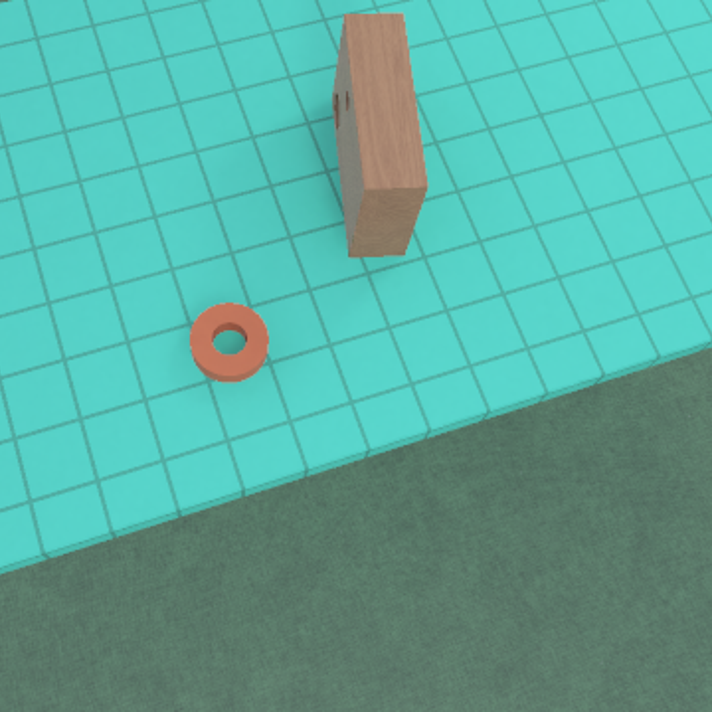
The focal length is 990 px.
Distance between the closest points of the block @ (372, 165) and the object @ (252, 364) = 111 mm
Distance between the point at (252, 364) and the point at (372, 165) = 206 mm
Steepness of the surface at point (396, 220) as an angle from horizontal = 90 deg
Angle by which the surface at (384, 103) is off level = 0 deg
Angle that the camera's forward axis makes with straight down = 22 deg
